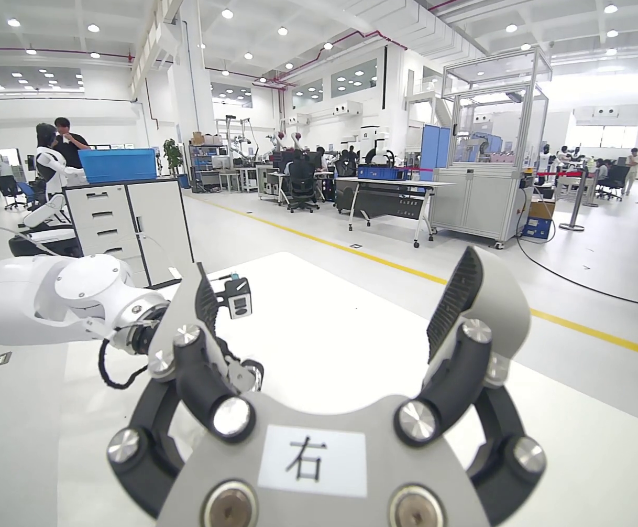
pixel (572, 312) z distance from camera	62.0 in.
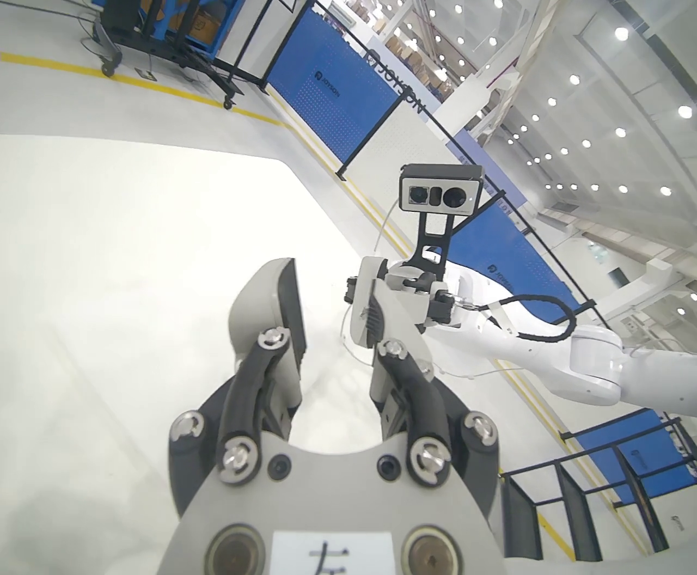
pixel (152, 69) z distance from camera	66.3 in.
